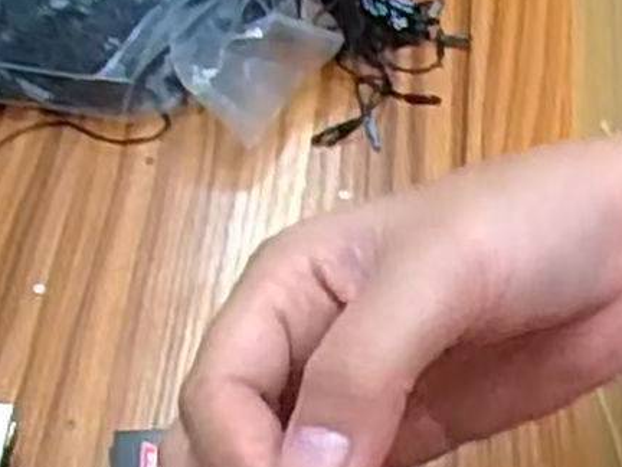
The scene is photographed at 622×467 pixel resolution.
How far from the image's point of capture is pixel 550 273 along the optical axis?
0.223 m

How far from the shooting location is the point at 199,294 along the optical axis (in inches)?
14.91

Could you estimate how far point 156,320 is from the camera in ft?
1.217

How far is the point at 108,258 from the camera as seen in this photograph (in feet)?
1.258

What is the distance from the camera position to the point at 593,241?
0.231m

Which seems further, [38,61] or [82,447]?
[38,61]

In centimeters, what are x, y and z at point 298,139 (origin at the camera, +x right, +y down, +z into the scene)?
(-0.4, -3.5, 41.9)

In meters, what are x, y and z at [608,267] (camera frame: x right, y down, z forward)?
(0.062, 0.007, 0.236)

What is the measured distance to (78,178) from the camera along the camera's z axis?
0.404m

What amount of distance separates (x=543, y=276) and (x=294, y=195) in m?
0.190

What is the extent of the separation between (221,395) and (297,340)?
0.077ft

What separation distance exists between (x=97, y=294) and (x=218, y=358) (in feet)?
0.531

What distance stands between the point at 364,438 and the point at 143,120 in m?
0.241

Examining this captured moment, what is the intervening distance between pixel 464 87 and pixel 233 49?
3.59 inches

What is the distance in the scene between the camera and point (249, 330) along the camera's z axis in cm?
22.9

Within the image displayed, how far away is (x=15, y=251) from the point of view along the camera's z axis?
385 mm

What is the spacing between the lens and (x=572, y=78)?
0.434m

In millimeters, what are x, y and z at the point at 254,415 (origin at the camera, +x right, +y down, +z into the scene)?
(-11, 34, 214)
